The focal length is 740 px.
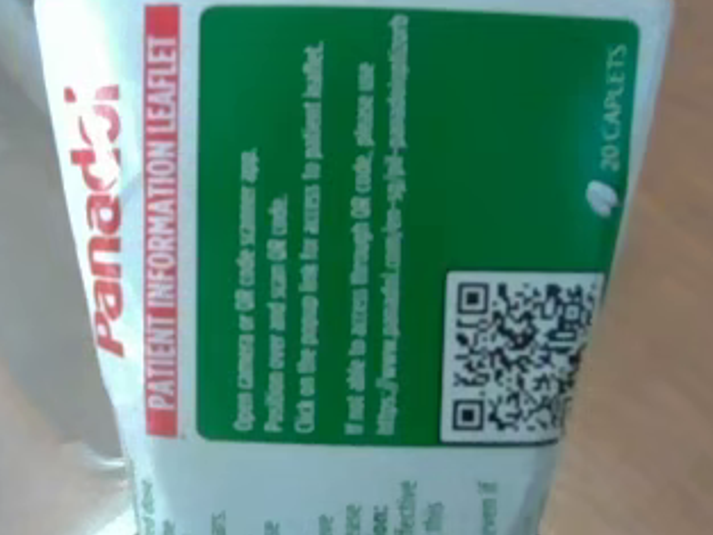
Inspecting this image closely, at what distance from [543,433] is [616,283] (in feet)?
0.812

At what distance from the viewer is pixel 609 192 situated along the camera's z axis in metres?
0.060

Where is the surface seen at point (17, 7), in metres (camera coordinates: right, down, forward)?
(-0.141, -0.108, 0.295)

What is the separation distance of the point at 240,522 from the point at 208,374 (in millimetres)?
14

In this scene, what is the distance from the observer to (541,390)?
0.062 m

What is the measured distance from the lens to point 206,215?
57 mm

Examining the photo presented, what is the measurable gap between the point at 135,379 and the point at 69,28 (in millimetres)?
29

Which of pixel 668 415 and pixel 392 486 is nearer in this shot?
pixel 392 486

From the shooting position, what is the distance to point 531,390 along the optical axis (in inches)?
2.44

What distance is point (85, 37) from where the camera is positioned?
2.19 inches

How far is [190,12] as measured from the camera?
0.179 feet

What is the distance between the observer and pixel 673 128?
11.59 inches

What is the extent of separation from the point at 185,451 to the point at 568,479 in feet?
0.871

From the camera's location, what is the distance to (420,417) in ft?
0.199

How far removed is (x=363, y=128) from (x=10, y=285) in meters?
0.284

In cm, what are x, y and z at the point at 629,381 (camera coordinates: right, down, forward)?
(10.6, 4.4, 29.7)

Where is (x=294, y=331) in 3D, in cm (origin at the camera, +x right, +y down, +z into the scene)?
(-0.5, 0.5, 5.8)

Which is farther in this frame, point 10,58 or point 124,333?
point 10,58

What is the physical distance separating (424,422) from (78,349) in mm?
269

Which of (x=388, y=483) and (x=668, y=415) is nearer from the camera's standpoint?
(x=388, y=483)

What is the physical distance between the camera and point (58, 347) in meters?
0.299
